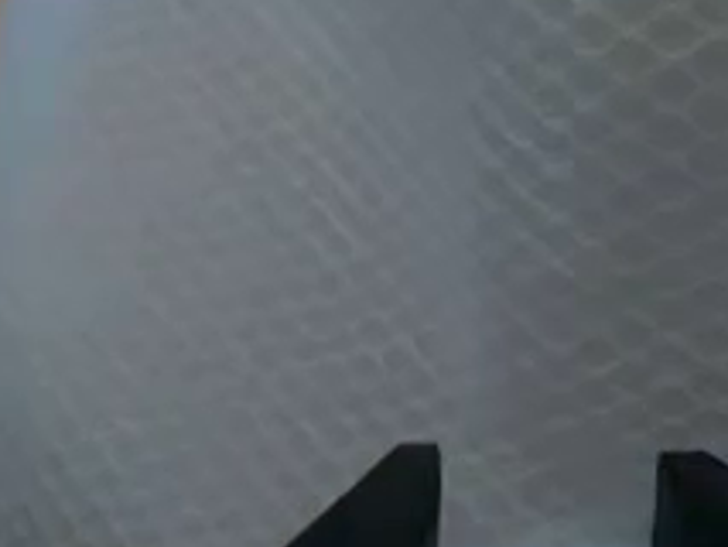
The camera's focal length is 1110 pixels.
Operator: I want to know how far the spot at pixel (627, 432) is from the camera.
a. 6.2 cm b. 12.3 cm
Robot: b
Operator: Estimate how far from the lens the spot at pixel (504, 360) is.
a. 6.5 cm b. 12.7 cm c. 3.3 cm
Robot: b
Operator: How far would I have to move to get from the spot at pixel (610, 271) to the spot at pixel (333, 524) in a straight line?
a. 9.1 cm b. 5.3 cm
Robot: b
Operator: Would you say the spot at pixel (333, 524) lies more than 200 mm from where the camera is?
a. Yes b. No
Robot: b
